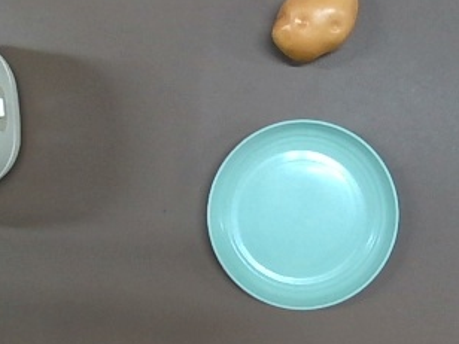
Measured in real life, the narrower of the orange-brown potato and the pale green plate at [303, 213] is the orange-brown potato.
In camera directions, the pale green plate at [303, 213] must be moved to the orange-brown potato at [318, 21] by 0.01 m to the right, 0.18 m up and 0.07 m back.
